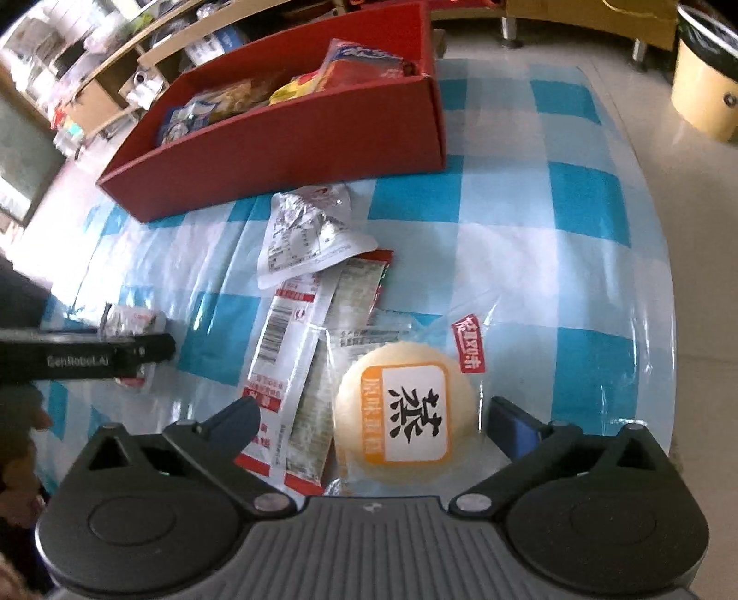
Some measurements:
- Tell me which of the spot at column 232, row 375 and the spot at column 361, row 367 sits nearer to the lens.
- The spot at column 361, row 367
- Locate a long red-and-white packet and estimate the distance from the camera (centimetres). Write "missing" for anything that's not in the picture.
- column 282, row 351, 17.7 cm
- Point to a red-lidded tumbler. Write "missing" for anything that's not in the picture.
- missing
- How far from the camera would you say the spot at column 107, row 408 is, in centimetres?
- 21.2 cm
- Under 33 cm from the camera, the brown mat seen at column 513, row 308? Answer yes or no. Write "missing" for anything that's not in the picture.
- missing
